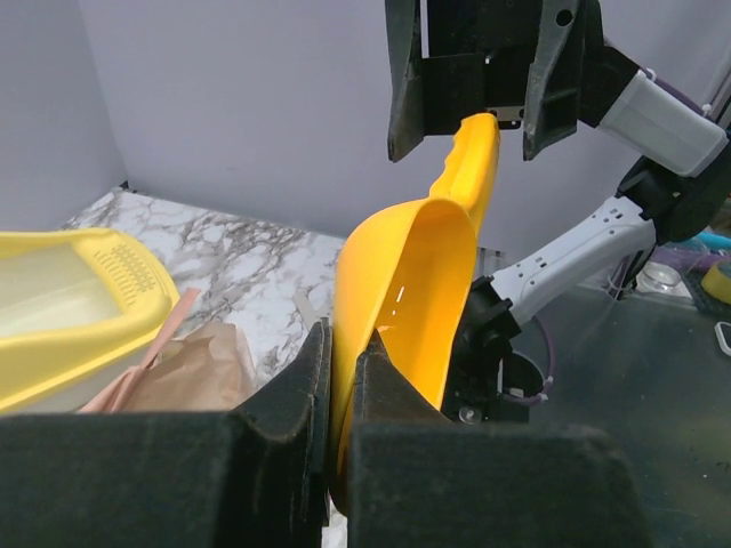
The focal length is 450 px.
(1) If y counts upward from the bottom of the image, does min(y of the handle at 465,182, y of the yellow-orange scoop at 415,271) equal the y of the handle at 465,182?
Solution: No
(2) If a printer prints this photo starting from its top edge, which of the handle at 465,182 or the yellow-orange scoop at 415,271 gets printed first?
Solution: The handle
